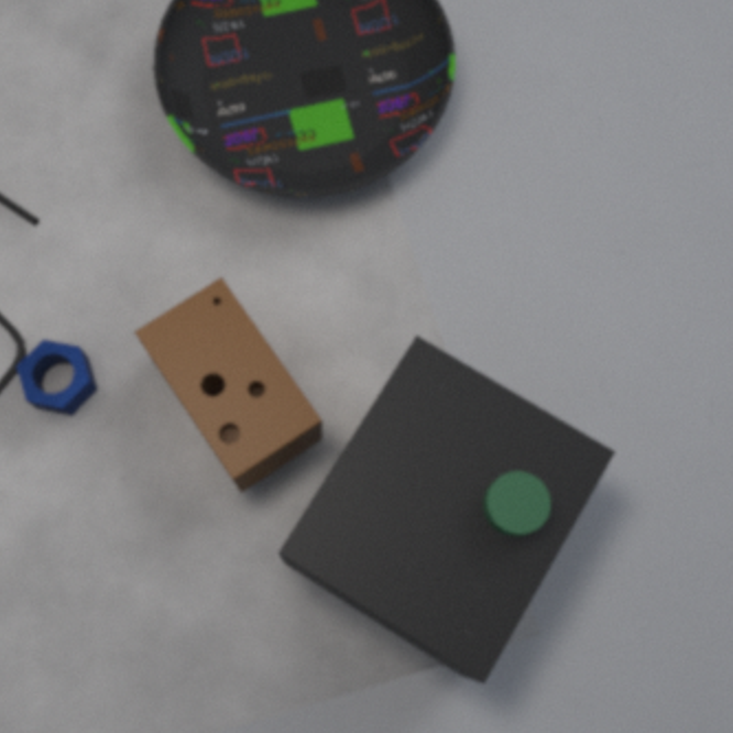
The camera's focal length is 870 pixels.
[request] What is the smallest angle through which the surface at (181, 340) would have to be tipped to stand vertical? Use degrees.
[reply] 90°
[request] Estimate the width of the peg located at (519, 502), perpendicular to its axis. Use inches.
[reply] 1.0 inches
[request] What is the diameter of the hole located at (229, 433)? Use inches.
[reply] 0.4 inches
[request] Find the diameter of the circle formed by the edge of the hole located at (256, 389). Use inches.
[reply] 0.3 inches
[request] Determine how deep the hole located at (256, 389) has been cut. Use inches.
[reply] 0.5 inches
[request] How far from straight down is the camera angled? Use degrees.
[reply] 17°
